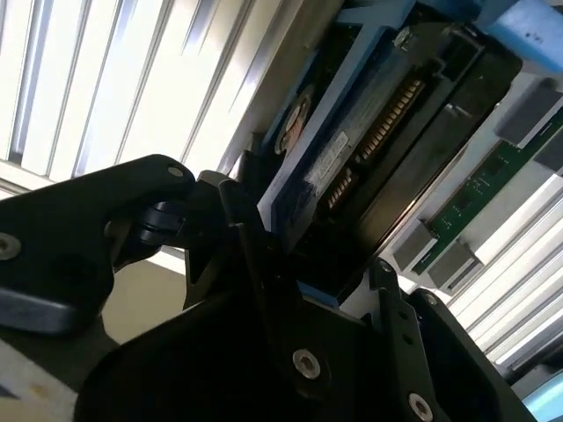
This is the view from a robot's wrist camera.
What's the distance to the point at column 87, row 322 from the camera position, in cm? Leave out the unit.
5.9
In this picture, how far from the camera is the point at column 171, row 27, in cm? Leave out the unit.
19.7
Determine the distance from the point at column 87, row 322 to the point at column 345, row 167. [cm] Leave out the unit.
6.4
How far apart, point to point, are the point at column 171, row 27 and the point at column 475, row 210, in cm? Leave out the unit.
21.8
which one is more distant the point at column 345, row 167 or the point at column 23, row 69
point at column 23, row 69
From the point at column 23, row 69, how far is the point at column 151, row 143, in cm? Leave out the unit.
8.3
